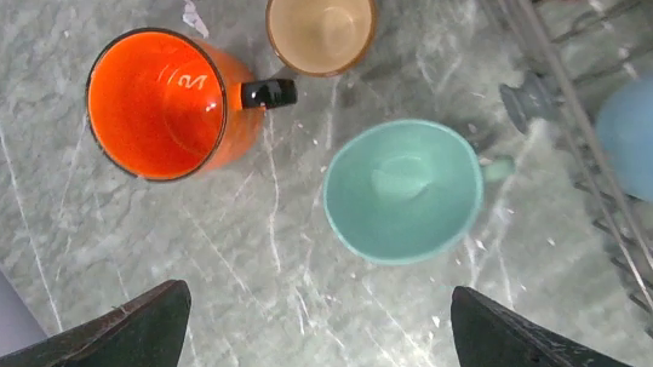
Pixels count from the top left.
(1) Using the usual image convention with the origin at the top-left corner, which has a smaller row index: the dark handle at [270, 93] or the light blue cup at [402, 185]?
(A) the dark handle (B) the light blue cup
Solution: A
(2) In image pixel coordinates, with x growing rightward, does the light blue cup have a smaller x value than the dark handle?
(A) yes (B) no
Solution: B
(3) If you removed whichever of the light blue cup or the dark handle is further right in the image, which would remain?
(A) the dark handle (B) the light blue cup
Solution: A
